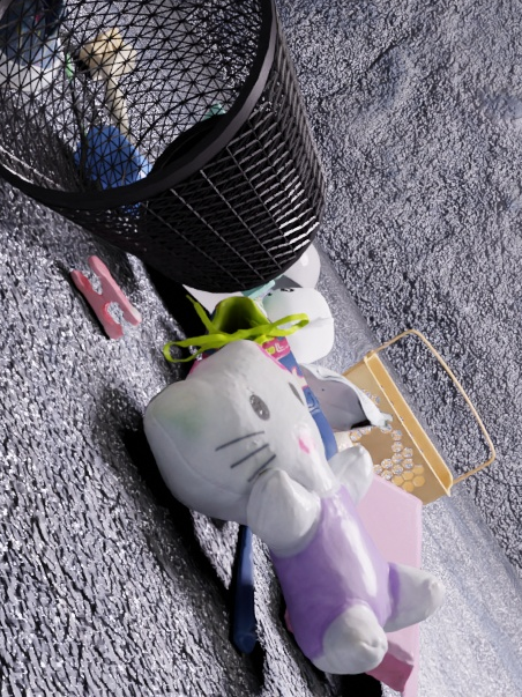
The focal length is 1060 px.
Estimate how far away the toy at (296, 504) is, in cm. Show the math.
Edge pixels: (166, 386), (385, 658)
Actual size ≈ 21.4 cm
Size in pixels = √((385 - 166)² + (658 - 386)²) = 349 px
Depth = focal length · actual size / size in pixels = 1060 · 21.4 / 349 = 65.0 cm
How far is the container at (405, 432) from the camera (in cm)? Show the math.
Edge pixels: (369, 351), (455, 485)
Actual size ≈ 18.8 cm
Size in pixels = √((455 - 369)² + (485 - 351)²) = 159 px
Depth = focal length · actual size / size in pixels = 1060 · 18.8 / 159 = 125.3 cm
